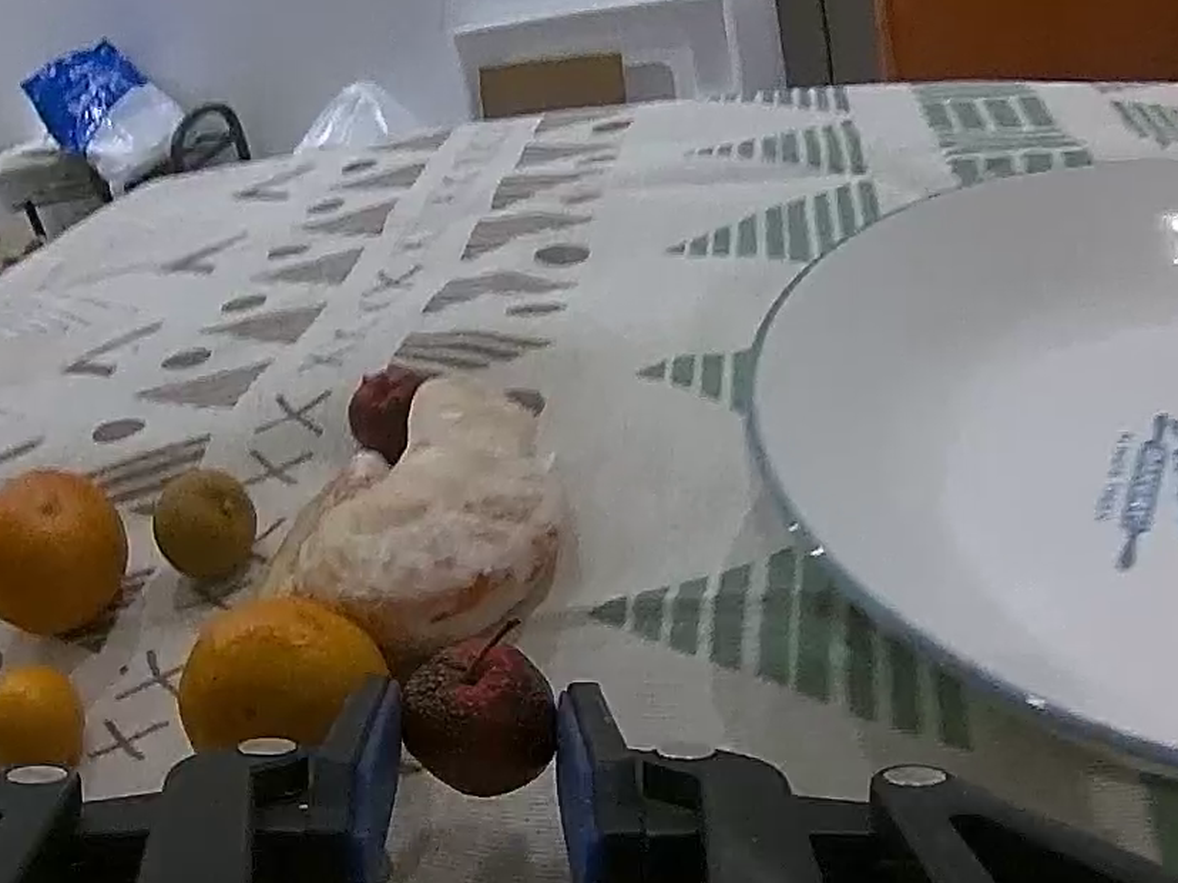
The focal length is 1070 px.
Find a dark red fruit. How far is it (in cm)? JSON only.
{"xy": [475, 705], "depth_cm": 13.2}
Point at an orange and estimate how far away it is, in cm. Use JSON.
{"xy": [47, 551], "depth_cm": 24.3}
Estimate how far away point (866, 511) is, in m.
0.192
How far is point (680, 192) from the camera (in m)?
0.385
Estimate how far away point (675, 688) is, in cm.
19.7
